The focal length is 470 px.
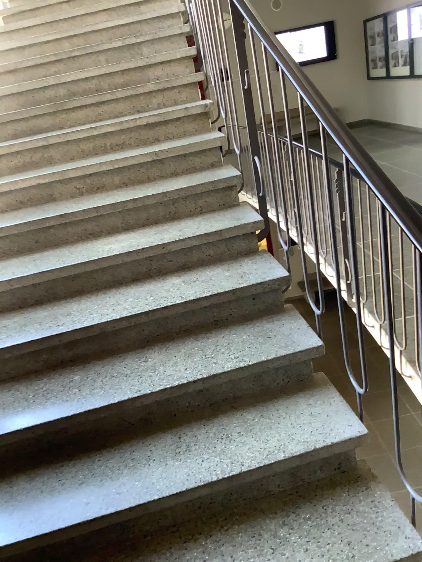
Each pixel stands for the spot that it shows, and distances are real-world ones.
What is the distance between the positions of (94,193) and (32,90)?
119 centimetres

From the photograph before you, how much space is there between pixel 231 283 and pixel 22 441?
949 mm

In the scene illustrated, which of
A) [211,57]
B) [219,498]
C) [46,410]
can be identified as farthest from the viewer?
[211,57]

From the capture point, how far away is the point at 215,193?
2338mm

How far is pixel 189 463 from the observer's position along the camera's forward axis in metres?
1.47

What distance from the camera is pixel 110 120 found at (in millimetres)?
2818

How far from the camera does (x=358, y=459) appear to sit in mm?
1542

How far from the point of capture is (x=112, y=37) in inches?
136

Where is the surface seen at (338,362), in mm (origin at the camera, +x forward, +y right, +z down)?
(1717, 471, 320)

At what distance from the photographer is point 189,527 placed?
144 cm

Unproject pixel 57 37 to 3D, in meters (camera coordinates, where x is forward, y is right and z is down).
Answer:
(3.58, -1.17, -1.82)

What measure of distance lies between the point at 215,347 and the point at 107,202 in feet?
3.25

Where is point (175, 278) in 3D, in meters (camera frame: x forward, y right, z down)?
(2.06, -0.15, 0.02)

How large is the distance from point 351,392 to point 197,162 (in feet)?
4.95

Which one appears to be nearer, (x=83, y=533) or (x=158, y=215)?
(x=83, y=533)

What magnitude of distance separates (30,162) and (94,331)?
4.56 feet

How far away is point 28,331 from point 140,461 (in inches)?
27.3

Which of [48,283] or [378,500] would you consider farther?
[48,283]

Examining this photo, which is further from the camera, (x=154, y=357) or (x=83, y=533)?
(x=154, y=357)

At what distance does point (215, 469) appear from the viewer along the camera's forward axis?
1432 millimetres

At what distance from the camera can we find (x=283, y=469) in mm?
1465

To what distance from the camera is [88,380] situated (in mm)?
1725

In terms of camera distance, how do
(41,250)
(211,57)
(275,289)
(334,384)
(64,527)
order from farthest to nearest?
(211,57)
(41,250)
(275,289)
(334,384)
(64,527)
